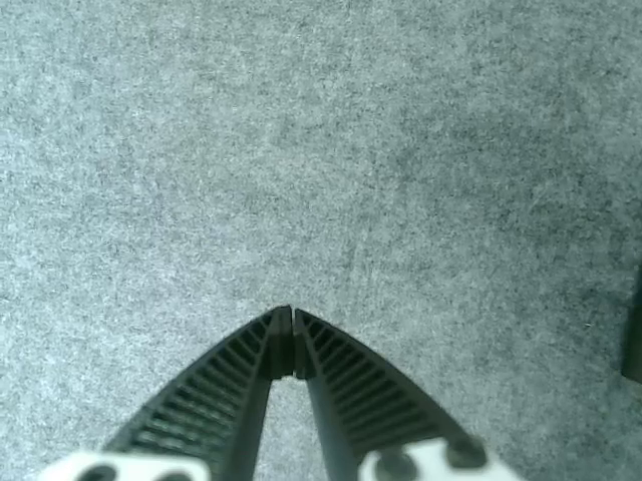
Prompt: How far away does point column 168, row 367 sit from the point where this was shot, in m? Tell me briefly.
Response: Its depth is about 0.281 metres.

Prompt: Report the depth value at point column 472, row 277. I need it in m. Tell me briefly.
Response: It's about 0.259 metres away.

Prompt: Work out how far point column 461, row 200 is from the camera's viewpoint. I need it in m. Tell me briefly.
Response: The camera is 0.258 metres from point column 461, row 200.

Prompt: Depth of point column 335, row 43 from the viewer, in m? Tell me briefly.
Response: Maybe 0.262 metres.

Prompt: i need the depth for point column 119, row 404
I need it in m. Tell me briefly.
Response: Looks like 0.286 metres.

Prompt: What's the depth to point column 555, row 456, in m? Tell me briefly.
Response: It's 0.259 metres away.

